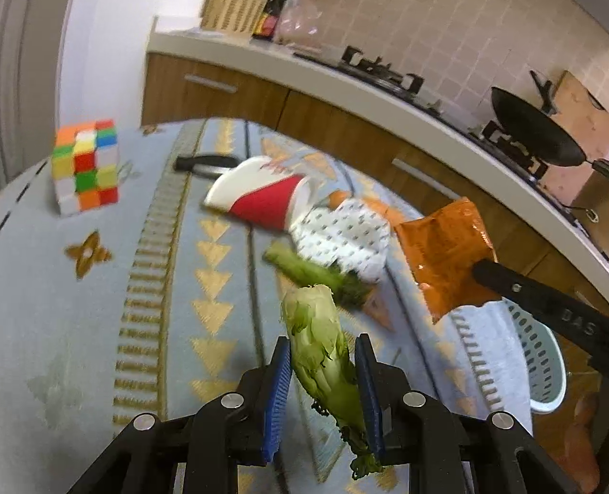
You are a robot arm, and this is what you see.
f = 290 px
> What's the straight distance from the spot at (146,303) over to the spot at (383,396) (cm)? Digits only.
15.3
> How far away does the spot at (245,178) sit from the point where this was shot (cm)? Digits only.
24.5
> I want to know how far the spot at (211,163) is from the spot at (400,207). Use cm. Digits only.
24.4
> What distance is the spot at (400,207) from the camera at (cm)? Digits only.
37.5
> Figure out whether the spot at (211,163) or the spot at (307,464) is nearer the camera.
spot at (307,464)
